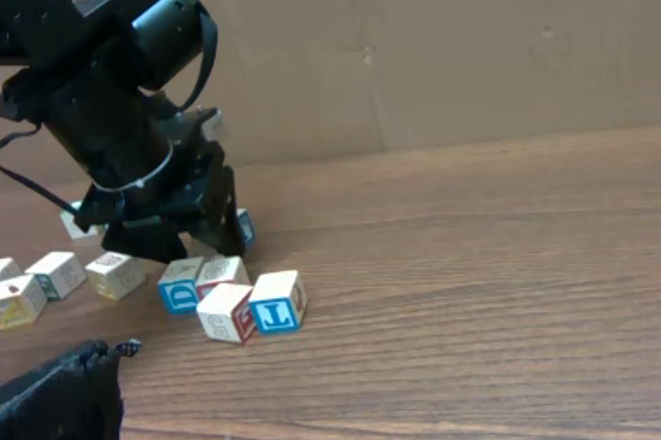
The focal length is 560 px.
width (the pale wooden cube at x=223, y=308): 0.037 m
the blue-lettered cube at x=276, y=299 - width: 0.038 m
